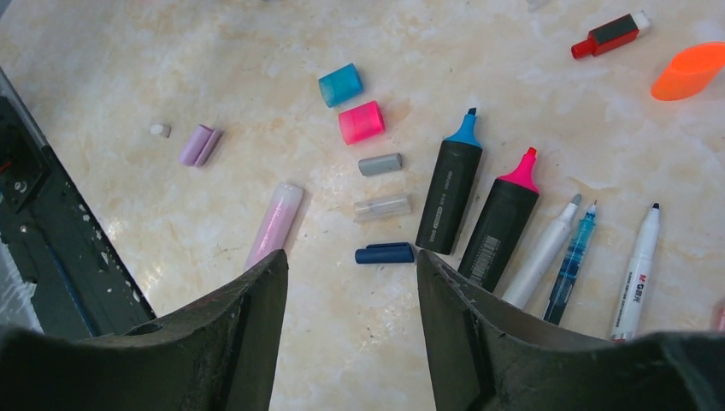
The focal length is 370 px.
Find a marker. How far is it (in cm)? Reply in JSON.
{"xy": [640, 261], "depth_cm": 19.9}
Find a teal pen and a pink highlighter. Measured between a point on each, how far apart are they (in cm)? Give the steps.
Teal pen: at (580, 240), depth ≈ 21.2 cm
Pink highlighter: at (285, 201), depth ≈ 29.4 cm
Difference in the image plane ≈ 18.8 cm
Depth difference = 29.4 - 21.2 = 8.2 cm
Straight-line distance = sqrt(difference in the image plane^2 + depth difference^2) = sqrt(18.8^2 + 8.2^2) = 20.5 cm
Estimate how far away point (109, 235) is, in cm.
38.6
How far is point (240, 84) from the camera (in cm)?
35.1
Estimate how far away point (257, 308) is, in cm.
10.1
